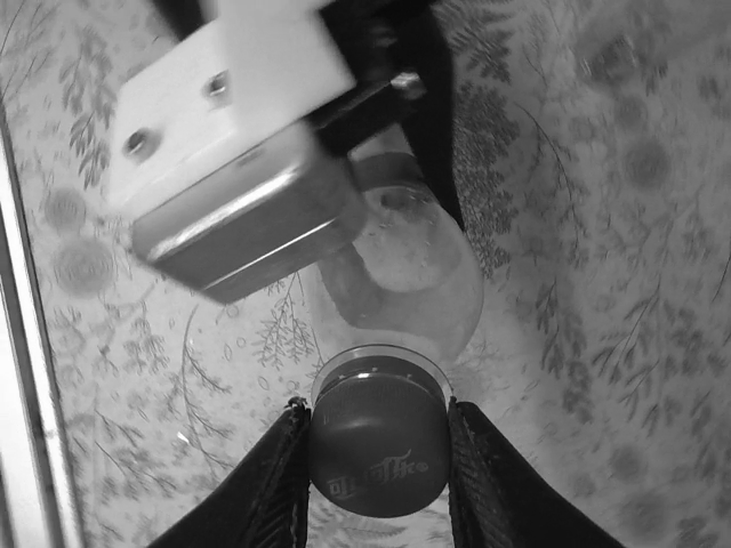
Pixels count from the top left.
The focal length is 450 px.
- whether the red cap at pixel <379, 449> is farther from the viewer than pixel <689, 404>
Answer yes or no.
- No.
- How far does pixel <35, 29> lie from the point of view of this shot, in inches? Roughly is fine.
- Roughly 12 inches.
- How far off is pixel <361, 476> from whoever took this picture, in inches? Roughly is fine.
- Roughly 3 inches.
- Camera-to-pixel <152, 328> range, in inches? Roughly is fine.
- Roughly 12 inches.
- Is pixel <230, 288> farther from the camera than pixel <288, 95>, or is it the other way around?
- Pixel <230, 288>.
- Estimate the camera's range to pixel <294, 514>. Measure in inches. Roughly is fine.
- Roughly 2 inches.
